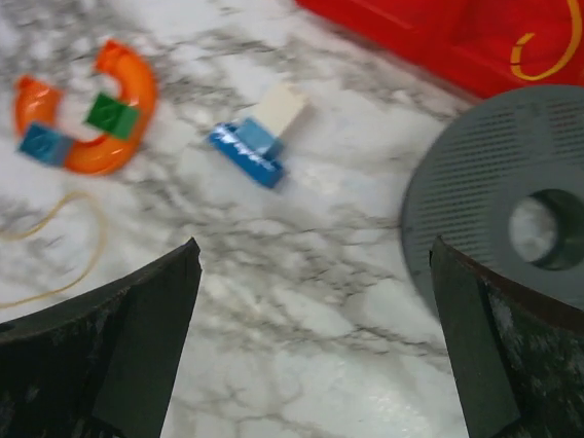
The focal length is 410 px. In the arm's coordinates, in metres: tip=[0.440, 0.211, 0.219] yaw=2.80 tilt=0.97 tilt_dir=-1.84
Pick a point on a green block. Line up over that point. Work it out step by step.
Green block: at (109, 114)
Going straight down, the gripper lands at: (349, 244)
Offset right in the image ≈ -0.200 m
Offset up in the image ≈ 0.112 m
Image right, in the arm's axes = (cos(yaw), sin(yaw)) = (cos(2.80), sin(2.80)) = (-0.942, 0.335)
Image up, in the arm's axes = (-sin(yaw), cos(yaw)) = (-0.335, -0.942)
Move = offset right × image right + offset up × image up = -0.200 × (-0.942, 0.335) + 0.112 × (-0.335, -0.942) = (0.151, -0.173) m
New position = tip + move = (0.440, 0.211) + (0.151, -0.173) = (0.591, 0.038) m
Length of the move = √(0.151² + (-0.173)²) = 0.230 m
Already lined up (within 0.02 m)? 0.230 ≥ 0.02, so no
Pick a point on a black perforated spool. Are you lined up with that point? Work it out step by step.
Black perforated spool: at (571, 145)
Going straight down, the gripper lands at: (349, 244)
Offset right in the image ≈ 0.156 m
Offset up in the image ≈ 0.065 m
Image right, in the arm's axes = (cos(yaw), sin(yaw)) = (cos(2.80), sin(2.80)) = (-0.942, 0.335)
Image up, in the arm's axes = (-sin(yaw), cos(yaw)) = (-0.335, -0.942)
Move = offset right × image right + offset up × image up = 0.156 × (-0.942, 0.335) + 0.065 × (-0.335, -0.942) = (-0.169, -0.009) m
New position = tip + move = (0.440, 0.211) + (-0.169, -0.009) = (0.271, 0.202) m
Length of the move = √((-0.169)² + (-0.009)²) = 0.169 m
Lined up (within 0.02 m)? 0.169 ≥ 0.02, so no
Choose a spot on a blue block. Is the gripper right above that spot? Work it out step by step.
Blue block: at (43, 144)
Going straight down, the gripper lands at: (349, 244)
Offset right in the image ≈ -0.265 m
Offset up in the image ≈ 0.091 m
Image right, in the arm's axes = (cos(yaw), sin(yaw)) = (cos(2.80), sin(2.80)) = (-0.942, 0.335)
Image up, in the arm's axes = (-sin(yaw), cos(yaw)) = (-0.335, -0.942)
Move = offset right × image right + offset up × image up = -0.265 × (-0.942, 0.335) + 0.091 × (-0.335, -0.942) = (0.219, -0.174) m
New position = tip + move = (0.440, 0.211) + (0.219, -0.174) = (0.659, 0.037) m
Length of the move = √(0.219² + (-0.174)²) = 0.280 m
Lined up (within 0.02 m)? 0.280 ≥ 0.02, so no
